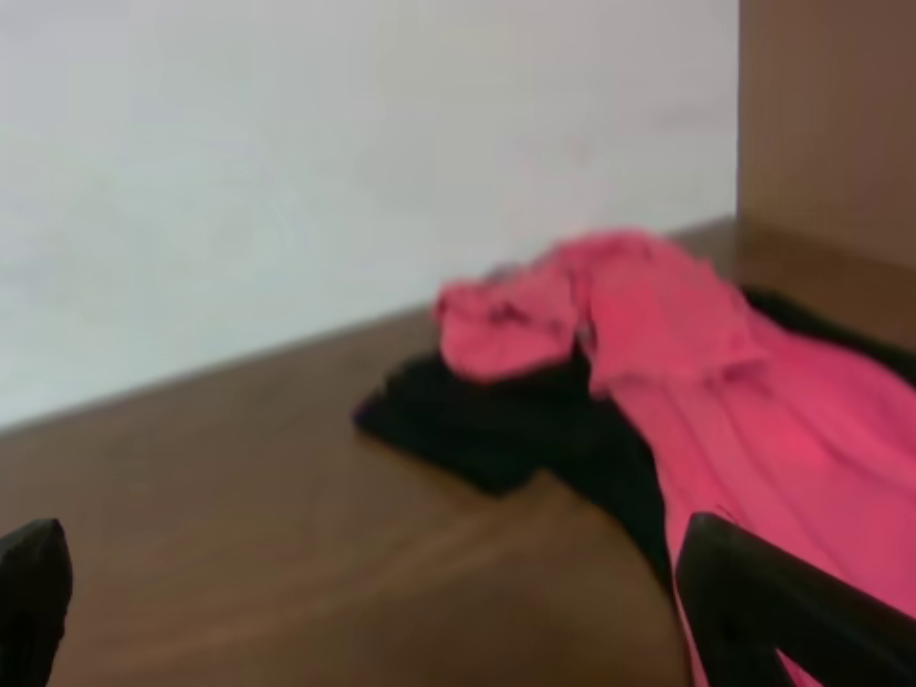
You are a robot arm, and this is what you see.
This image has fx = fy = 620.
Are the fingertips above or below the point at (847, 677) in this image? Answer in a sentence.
In the image, the fingertips are above the point at (847, 677).

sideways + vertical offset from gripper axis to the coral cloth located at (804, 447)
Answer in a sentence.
The sideways and vertical offset from the gripper's axis to the coral cloth located at (804, 447) is 229 mm right and 115 mm down.

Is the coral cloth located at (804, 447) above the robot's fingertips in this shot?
Yes.

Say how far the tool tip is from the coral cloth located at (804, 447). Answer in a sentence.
From the fingertips, the distance to the coral cloth comes to 327 mm.

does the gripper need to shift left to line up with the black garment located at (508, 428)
No.

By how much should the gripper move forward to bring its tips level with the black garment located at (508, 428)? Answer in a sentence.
Along where the gripper points, the separation between its tips and the black garment located at (508, 428) is 273 mm.

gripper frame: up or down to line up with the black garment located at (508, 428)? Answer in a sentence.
For pointing at the black garment located at (508, 428), the required vertical shift in the tool frame is down.

